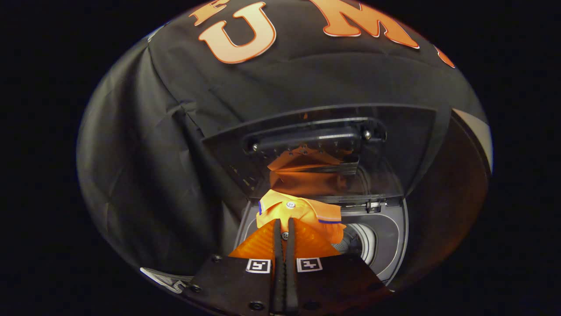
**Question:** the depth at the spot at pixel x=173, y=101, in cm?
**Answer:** 44.6cm

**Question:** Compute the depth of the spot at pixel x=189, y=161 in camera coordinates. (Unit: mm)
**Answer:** 589mm

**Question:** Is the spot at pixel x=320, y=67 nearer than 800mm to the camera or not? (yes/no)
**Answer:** yes

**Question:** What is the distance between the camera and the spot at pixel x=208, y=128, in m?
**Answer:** 0.613m

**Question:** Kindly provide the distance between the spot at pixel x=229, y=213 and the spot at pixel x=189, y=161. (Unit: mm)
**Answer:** 475mm

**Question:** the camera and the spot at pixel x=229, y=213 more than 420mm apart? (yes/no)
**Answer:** yes

